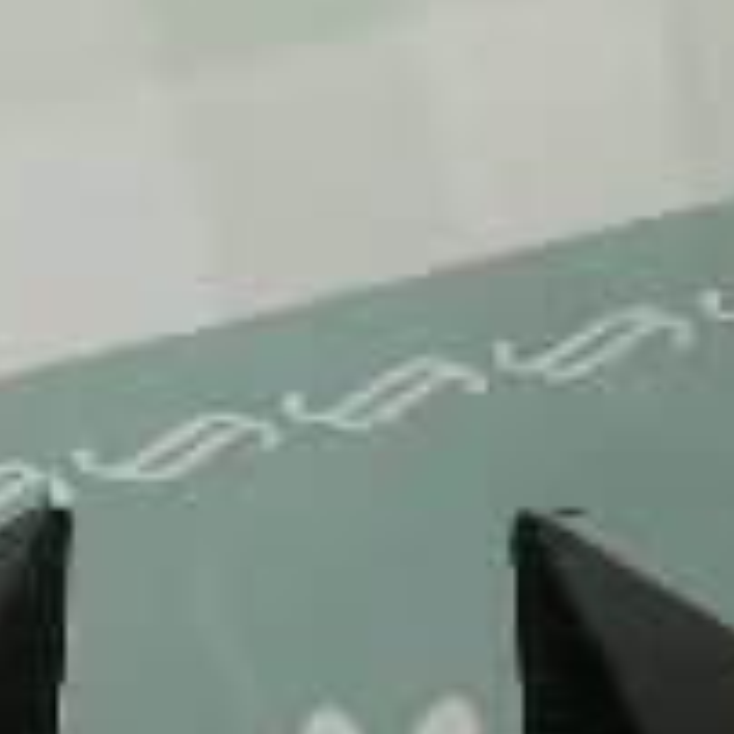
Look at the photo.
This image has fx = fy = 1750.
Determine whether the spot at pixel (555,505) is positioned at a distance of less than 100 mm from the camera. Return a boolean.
False

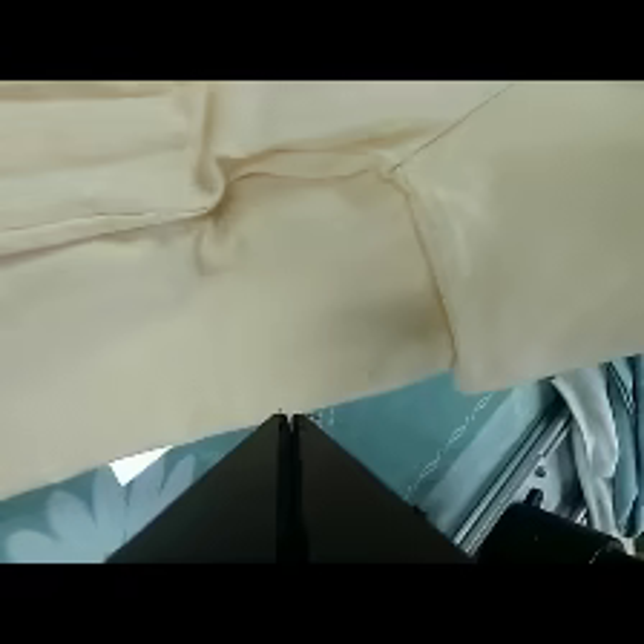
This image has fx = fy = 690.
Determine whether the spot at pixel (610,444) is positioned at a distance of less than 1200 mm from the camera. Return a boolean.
True

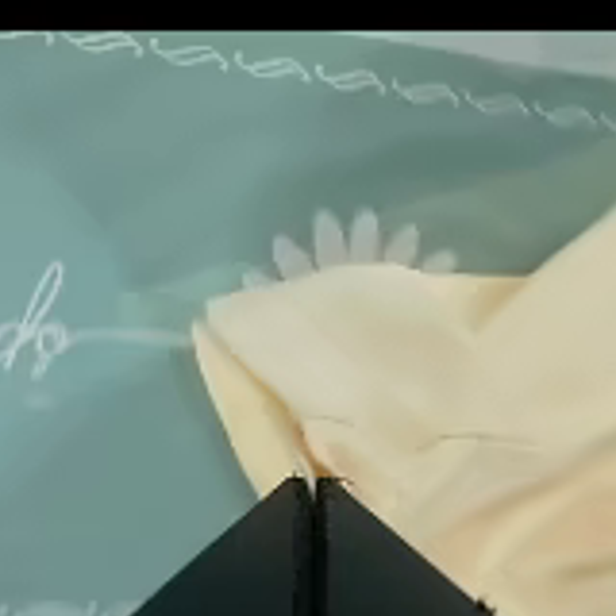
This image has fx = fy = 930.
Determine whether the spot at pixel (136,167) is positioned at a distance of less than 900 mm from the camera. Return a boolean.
True

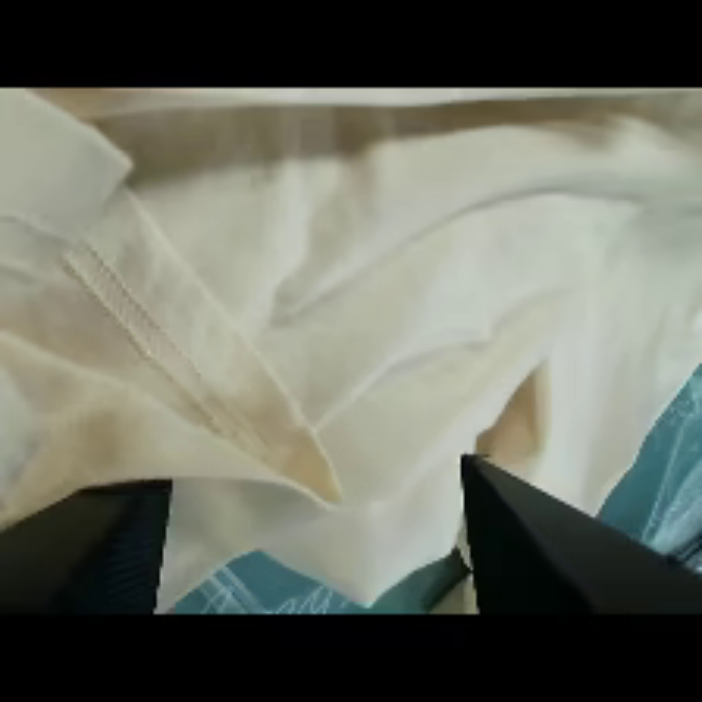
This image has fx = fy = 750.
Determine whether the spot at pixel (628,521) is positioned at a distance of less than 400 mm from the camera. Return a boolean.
False

